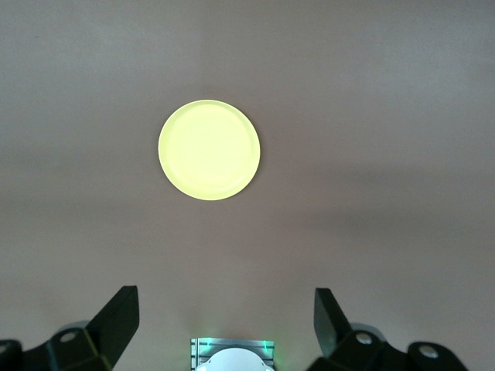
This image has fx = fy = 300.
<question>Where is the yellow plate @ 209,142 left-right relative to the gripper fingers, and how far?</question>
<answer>Left 5.9 cm.</answer>
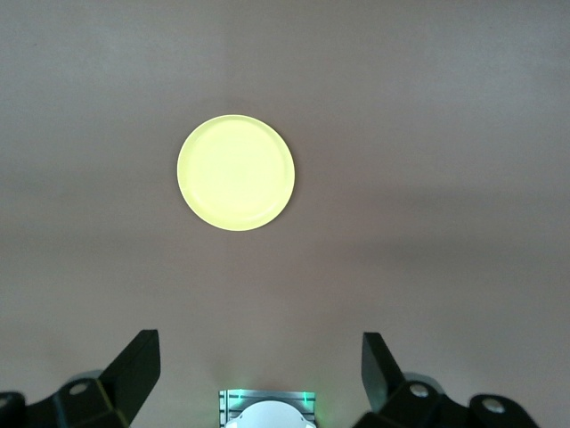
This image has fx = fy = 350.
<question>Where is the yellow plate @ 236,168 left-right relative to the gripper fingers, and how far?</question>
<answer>Left 6.7 cm.</answer>
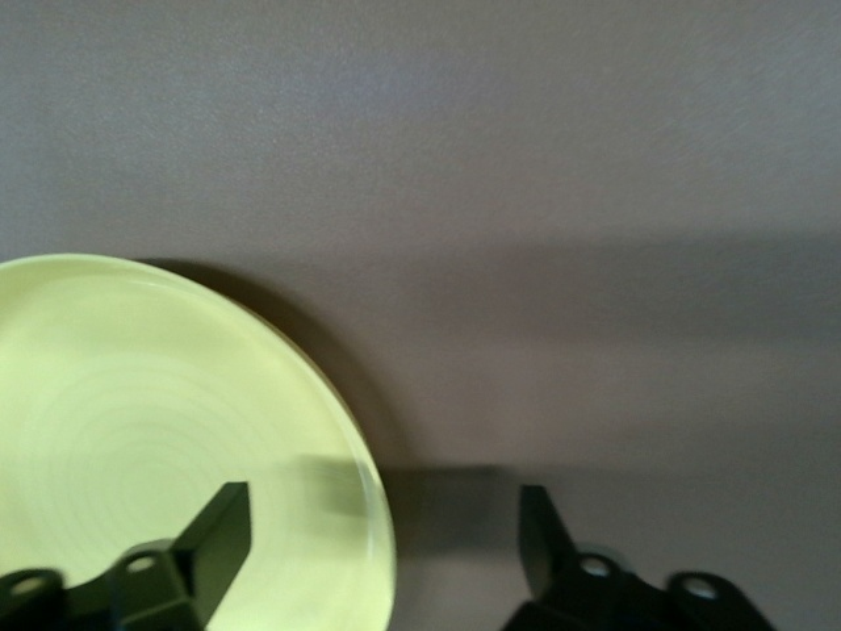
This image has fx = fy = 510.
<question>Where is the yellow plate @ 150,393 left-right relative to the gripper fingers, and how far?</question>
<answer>Left 8.1 cm.</answer>
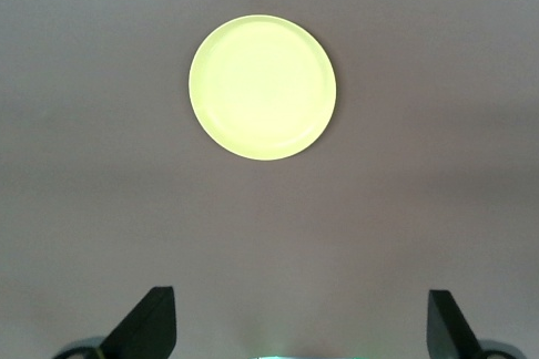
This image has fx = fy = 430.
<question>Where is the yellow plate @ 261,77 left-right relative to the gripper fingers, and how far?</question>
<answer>Left 7.9 cm.</answer>
